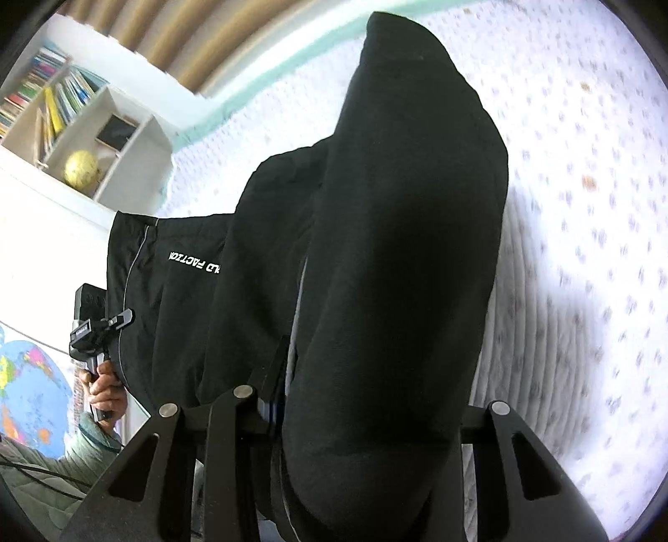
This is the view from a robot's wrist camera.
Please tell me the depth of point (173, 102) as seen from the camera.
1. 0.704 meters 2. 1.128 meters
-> 1
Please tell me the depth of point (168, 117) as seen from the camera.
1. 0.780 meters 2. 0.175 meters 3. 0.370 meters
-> 1
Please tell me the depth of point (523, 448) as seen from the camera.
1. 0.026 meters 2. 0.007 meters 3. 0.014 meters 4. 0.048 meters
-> 4
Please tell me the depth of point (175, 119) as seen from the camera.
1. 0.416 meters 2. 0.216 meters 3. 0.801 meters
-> 3
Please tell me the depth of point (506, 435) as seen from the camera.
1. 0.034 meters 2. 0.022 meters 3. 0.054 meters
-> 3
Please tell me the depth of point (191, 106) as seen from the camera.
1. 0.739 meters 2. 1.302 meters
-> 1
